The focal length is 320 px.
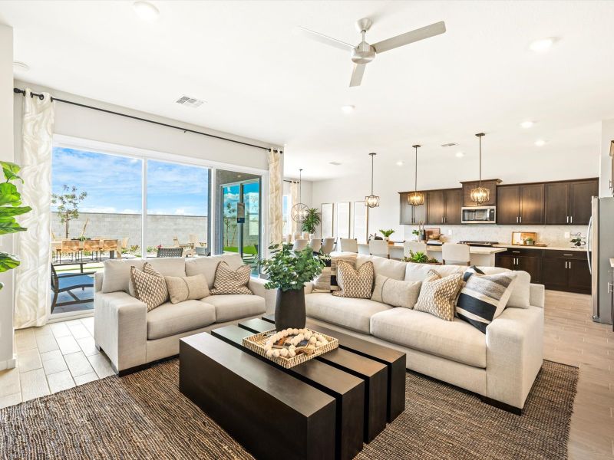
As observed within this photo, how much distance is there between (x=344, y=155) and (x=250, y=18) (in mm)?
4998

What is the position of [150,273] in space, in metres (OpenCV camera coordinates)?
(-1.59, 0.44, 3.22)

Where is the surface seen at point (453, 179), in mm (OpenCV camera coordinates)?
(3672, -1256, 7898)

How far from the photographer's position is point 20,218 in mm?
3615

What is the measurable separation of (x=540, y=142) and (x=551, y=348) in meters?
4.35

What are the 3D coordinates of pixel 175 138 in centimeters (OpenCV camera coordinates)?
(-212, -148, 509)

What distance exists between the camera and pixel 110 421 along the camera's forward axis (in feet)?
6.68

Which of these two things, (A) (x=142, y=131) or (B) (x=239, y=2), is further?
(A) (x=142, y=131)

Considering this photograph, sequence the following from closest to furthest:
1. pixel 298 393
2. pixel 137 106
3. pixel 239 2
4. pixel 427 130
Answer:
pixel 298 393 < pixel 239 2 < pixel 137 106 < pixel 427 130

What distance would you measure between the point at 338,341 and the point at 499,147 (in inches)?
240

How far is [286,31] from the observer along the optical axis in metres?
2.68

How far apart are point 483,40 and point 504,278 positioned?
2.05m

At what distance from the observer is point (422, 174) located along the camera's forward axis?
27.8ft

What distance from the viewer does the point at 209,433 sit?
1.92m

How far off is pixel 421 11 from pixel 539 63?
5.04ft

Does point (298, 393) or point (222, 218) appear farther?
point (222, 218)

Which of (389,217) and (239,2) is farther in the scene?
(389,217)

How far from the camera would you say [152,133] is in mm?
4820

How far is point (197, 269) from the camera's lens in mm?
3674

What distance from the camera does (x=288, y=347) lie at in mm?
2037

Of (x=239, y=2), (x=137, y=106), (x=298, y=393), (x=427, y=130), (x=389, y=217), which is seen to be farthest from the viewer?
(x=389, y=217)

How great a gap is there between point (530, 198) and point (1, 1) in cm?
842

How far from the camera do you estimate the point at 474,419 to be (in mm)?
2078
